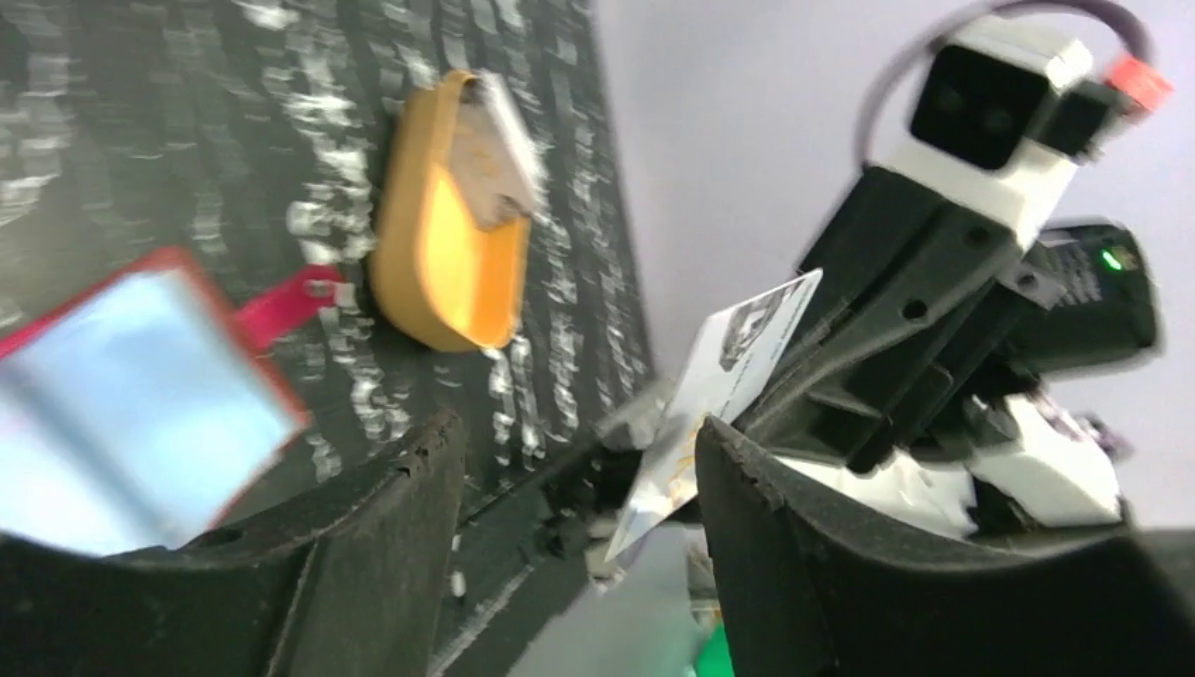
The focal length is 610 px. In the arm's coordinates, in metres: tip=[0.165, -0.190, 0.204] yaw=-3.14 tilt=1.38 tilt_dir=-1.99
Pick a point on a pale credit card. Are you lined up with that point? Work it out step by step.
Pale credit card: at (744, 334)
Spot straight below the gripper: (133, 438)
Gap right in the image ≈ 0.007 m
Gap up in the image ≈ 0.017 m
Image right, in the arm's axes = (cos(yaw), sin(yaw)) = (cos(-3.14), sin(-3.14)) = (-1.000, -0.002)
Image up, in the arm's axes = (-sin(yaw), cos(yaw)) = (0.002, -1.000)
Move = gap right * image right + gap up * image up = 0.007 * (-1.000, -0.002) + 0.017 * (0.002, -1.000) = (-0.007, -0.017) m
Target = tip + move = (0.165, -0.190) + (-0.007, -0.017) = (0.158, -0.207) m
Length of the move = sqrt((-0.007)^2 + (-0.017)^2) = 0.018 m
Lined up (within 0.02 m)? 0.018 < 0.02, so yes
